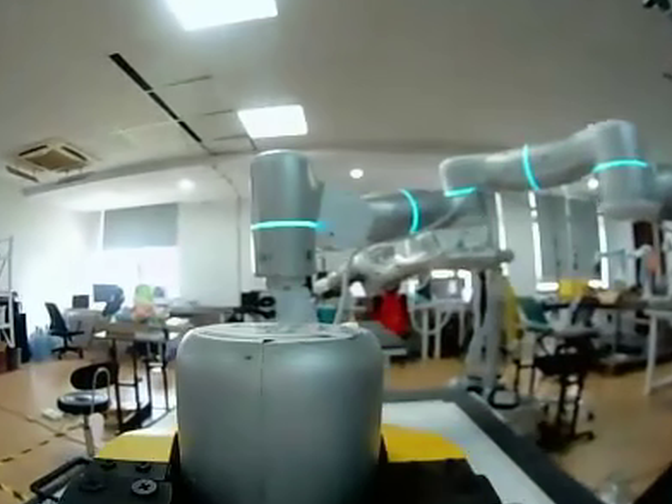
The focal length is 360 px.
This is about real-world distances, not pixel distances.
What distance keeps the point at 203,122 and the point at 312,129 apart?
1126 millimetres

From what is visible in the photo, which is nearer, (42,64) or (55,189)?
(42,64)

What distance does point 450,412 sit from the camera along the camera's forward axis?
0.68m

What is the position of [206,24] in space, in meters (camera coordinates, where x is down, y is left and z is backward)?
(-1.393, 0.724, -1.784)

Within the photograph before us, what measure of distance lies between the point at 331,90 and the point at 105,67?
5.982ft

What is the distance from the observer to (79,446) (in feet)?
5.39

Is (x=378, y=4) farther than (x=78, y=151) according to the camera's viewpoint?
No

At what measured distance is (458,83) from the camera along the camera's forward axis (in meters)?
2.72

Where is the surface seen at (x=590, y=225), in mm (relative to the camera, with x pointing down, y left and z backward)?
(-413, -3560, -4137)

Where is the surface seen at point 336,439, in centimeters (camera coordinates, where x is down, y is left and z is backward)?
(4.0, -0.1, -7.0)

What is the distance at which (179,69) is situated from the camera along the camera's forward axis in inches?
89.13

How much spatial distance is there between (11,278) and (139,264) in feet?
6.47

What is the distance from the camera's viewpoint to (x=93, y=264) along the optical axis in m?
4.75

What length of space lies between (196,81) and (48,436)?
2.88 meters

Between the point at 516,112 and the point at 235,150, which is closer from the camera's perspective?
the point at 516,112

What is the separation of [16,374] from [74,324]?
63.21 inches

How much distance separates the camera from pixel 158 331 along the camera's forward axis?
6.704 ft

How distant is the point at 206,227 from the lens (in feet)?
15.98

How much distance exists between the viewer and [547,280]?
432.1 centimetres

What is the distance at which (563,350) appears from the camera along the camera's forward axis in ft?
6.90

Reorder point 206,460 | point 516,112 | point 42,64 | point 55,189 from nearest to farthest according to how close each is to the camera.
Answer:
point 206,460
point 42,64
point 516,112
point 55,189

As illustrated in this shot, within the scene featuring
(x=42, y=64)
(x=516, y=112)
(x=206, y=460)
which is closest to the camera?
(x=206, y=460)

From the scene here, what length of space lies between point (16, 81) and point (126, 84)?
3.058 feet
